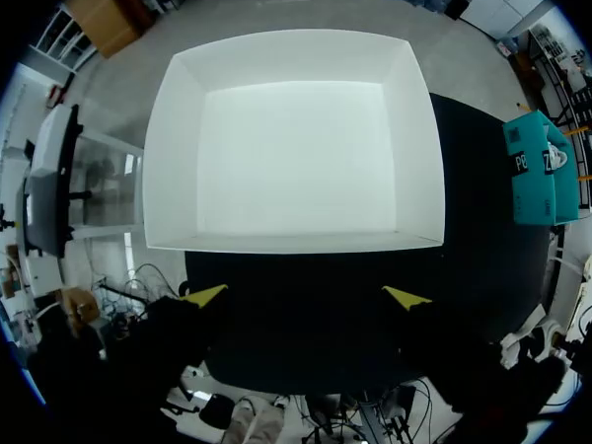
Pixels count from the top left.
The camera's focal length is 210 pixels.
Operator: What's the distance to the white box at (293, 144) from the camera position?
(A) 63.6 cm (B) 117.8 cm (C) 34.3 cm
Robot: (C)
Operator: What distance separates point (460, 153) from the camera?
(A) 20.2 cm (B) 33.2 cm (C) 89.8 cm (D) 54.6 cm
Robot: (B)
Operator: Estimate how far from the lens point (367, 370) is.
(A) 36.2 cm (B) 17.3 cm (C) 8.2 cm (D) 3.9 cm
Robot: (A)
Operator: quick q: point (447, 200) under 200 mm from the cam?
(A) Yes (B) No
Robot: (B)
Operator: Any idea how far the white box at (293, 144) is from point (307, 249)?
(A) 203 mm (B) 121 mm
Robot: (A)
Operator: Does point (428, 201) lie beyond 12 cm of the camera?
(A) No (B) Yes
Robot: (B)
